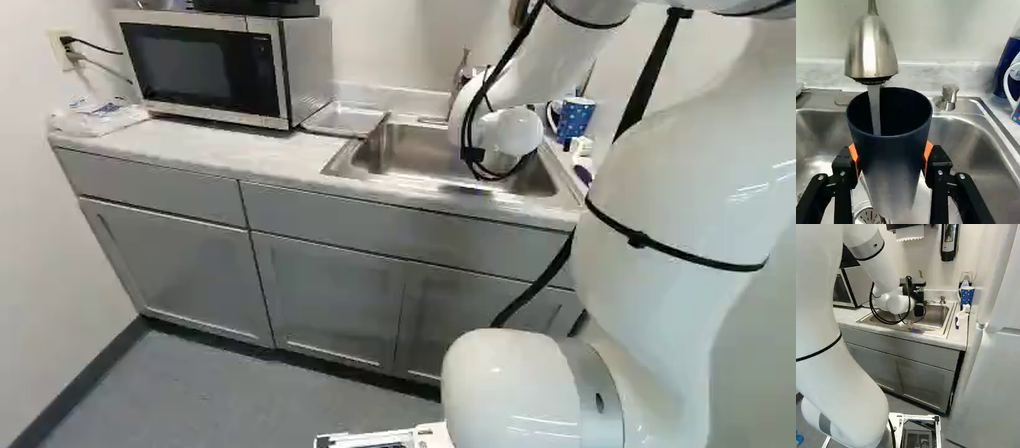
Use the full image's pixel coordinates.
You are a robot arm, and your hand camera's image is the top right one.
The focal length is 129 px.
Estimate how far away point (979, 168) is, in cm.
29.3
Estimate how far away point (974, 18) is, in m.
0.32
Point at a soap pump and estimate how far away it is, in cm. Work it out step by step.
Position in the image: (948, 97)
Opposite edges: (942, 109), (948, 84)
Size in pixels = √((948 - 942)² + (109 - 84)²) = 26 px
True size ≈ 6.7 cm
Depth = focal length · true size / size in pixels = 129 · 6.7 / 26 = 33.2 cm
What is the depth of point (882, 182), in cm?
12.8
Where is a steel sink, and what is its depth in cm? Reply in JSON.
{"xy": [815, 139], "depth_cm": 40.7}
